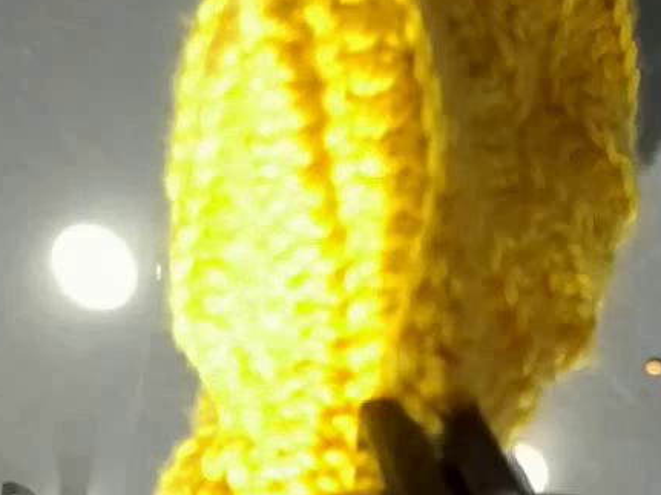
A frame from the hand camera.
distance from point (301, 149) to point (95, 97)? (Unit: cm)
27.1cm.
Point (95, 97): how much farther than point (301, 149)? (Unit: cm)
25.4cm.
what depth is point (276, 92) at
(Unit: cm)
16.7cm.
